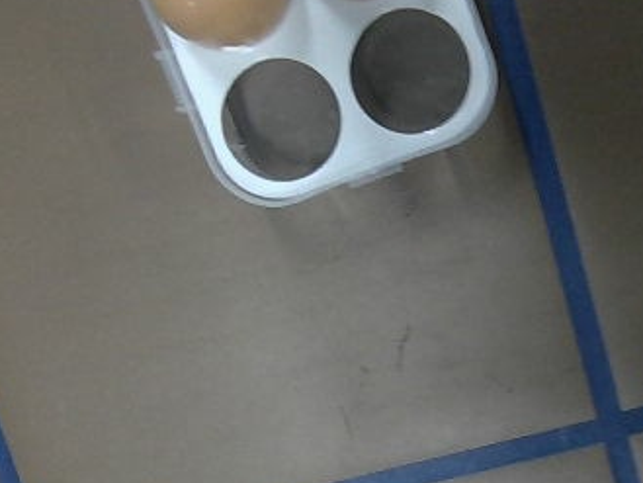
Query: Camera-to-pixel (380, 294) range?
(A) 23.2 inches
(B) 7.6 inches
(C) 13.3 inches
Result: C
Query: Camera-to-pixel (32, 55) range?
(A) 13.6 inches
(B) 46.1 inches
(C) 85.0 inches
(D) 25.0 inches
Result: A
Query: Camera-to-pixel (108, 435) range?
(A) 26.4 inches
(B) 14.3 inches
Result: B
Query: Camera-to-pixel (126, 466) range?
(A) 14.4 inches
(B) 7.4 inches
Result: A
